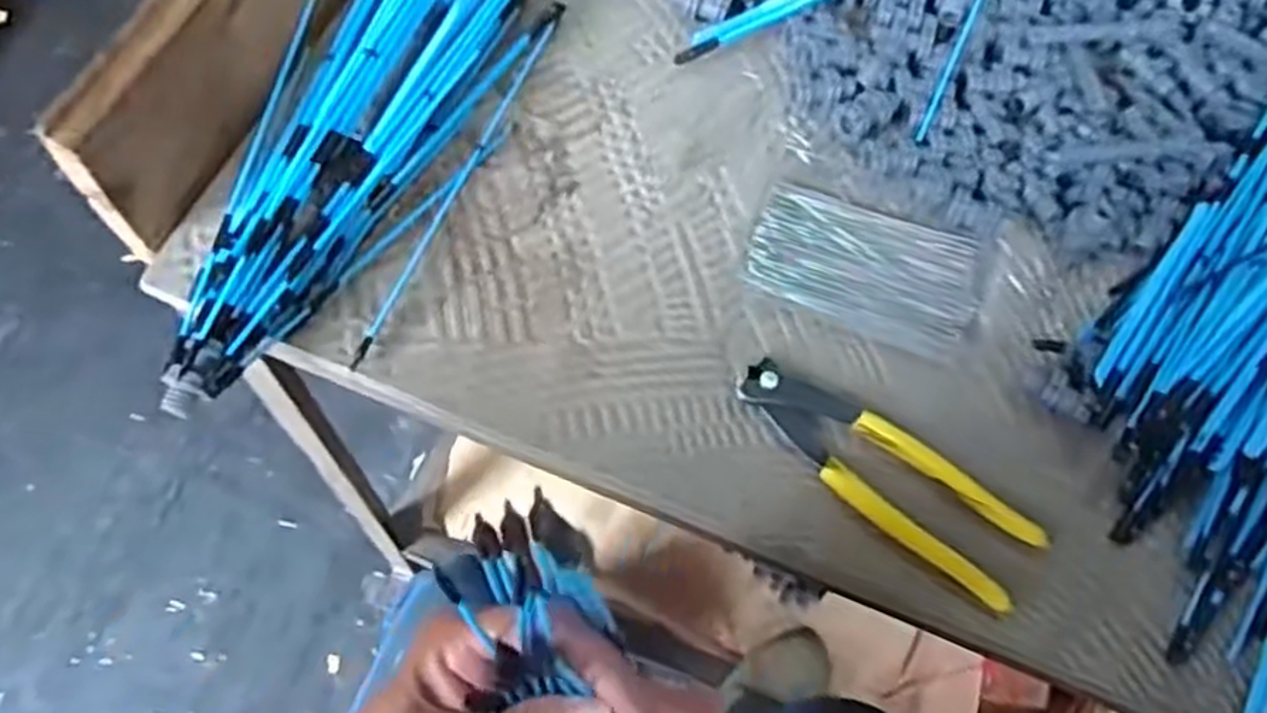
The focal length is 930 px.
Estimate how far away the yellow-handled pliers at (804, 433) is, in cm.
47.3
